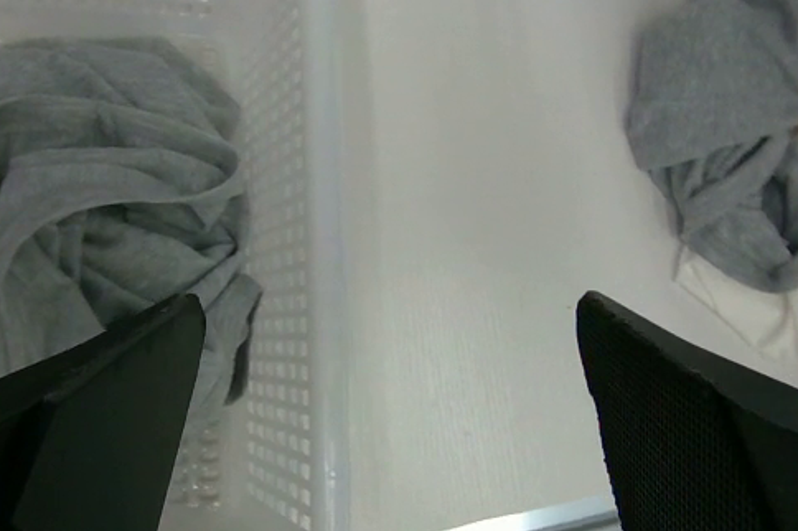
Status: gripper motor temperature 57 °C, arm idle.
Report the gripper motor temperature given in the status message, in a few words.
57 °C
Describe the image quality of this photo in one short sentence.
The photo is somewhat dim, soft and grainy.
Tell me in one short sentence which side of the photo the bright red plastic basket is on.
The plastic basket is on the left side, but it is whitish and translucent rather than bright red.
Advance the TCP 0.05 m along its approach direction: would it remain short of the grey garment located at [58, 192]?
Yep
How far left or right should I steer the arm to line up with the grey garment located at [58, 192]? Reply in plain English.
0.133 m to the left.
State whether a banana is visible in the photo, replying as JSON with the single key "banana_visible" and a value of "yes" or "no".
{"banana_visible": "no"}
